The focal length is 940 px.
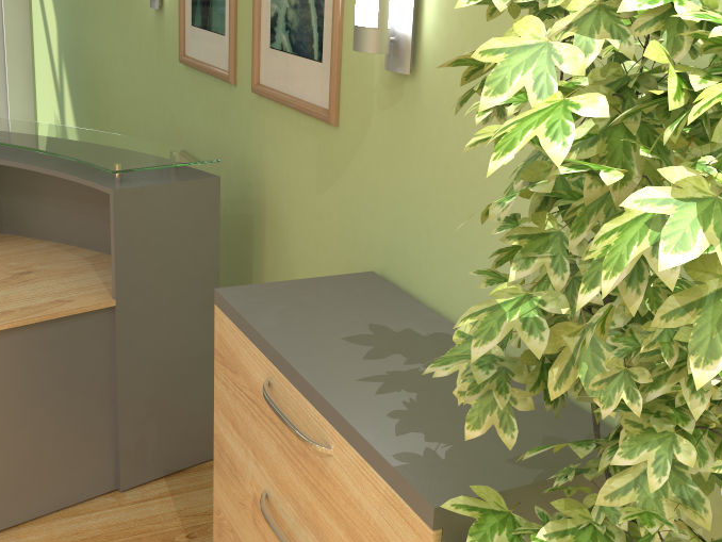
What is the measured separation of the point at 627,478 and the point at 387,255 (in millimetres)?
1480

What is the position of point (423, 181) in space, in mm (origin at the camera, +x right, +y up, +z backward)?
(159, 228, -2400)

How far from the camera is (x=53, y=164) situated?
327cm

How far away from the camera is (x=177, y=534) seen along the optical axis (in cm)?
310

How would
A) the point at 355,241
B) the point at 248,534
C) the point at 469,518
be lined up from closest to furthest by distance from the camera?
1. the point at 469,518
2. the point at 248,534
3. the point at 355,241

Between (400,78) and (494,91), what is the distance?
4.80 ft

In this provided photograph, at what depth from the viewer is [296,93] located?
307cm

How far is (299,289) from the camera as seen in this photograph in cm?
249

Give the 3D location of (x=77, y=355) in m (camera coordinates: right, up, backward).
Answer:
(-0.91, -0.27, -3.08)

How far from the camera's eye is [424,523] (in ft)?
5.11

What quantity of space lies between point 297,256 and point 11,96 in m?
5.79

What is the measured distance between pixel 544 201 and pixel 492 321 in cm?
23

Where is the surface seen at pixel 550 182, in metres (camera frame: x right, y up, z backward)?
(0.23, 0.11, -1.15)

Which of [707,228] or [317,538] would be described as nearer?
[707,228]

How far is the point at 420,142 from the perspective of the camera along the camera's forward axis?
2.39 m

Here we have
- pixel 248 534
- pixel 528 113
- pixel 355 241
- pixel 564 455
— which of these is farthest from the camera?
pixel 355 241

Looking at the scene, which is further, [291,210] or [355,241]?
[291,210]

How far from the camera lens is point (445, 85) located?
2.26m

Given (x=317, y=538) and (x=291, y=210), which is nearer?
(x=317, y=538)

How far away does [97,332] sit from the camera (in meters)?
3.11

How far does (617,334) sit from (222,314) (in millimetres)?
1471

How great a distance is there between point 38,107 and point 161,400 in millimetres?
5371

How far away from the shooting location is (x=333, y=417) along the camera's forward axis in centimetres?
185
